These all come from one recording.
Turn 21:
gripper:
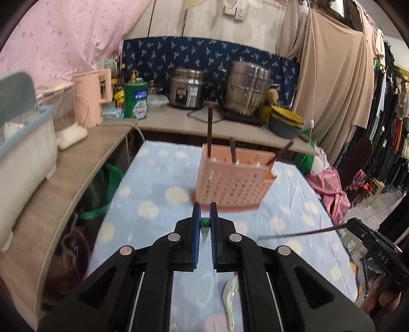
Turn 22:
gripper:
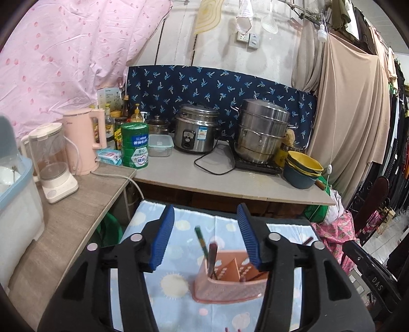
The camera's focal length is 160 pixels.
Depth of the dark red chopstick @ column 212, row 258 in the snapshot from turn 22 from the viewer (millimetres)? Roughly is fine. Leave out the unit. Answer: 154
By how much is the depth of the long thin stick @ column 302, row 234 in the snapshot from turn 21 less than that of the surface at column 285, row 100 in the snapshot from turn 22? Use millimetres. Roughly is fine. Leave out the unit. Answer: 633
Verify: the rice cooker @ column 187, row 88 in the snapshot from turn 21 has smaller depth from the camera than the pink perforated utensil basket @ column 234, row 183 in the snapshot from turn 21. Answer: nope
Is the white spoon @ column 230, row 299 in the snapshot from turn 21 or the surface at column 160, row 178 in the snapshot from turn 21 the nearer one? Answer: white spoon @ column 230, row 299 in the snapshot from turn 21
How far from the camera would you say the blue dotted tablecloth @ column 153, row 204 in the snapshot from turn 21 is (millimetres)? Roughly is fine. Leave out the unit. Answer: 353
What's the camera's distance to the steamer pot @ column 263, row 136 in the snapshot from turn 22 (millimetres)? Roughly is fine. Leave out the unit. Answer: 728
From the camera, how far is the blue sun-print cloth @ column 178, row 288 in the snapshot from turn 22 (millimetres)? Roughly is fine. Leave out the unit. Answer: 266
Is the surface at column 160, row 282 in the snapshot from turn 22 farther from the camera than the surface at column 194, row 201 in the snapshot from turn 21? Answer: nope
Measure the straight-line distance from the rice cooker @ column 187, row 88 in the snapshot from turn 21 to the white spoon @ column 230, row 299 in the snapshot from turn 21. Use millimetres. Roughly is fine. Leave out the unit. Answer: 964
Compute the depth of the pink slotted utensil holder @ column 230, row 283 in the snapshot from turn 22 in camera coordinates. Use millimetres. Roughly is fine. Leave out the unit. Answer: 185
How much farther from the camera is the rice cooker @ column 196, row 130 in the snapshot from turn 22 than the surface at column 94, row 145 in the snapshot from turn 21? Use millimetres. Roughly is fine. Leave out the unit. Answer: 372
